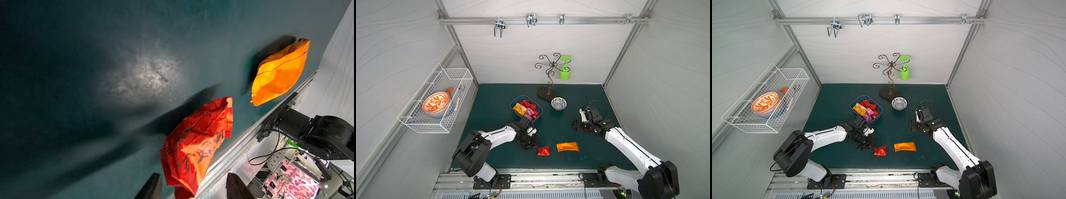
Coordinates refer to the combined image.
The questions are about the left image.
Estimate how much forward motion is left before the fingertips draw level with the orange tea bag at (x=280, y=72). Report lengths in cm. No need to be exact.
12
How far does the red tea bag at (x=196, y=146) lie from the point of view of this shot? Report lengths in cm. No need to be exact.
10
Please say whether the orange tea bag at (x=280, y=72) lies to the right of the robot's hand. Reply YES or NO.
YES.
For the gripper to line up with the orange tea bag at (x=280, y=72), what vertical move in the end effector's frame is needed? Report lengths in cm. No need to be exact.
up by 4
